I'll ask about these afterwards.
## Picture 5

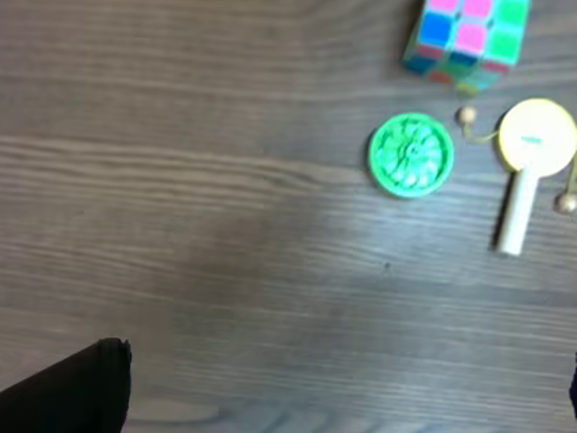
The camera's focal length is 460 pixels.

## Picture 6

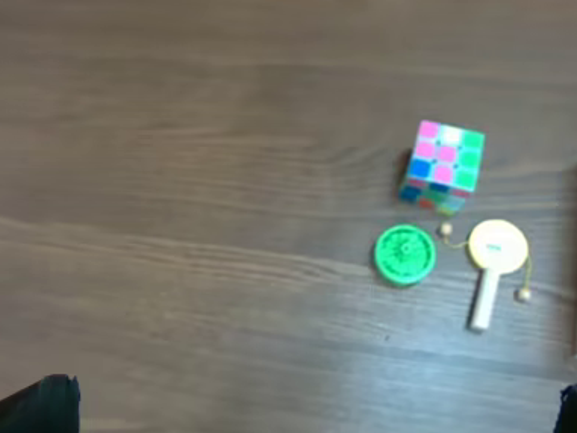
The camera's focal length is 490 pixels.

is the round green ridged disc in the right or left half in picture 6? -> right
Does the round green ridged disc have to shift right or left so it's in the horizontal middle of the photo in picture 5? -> left
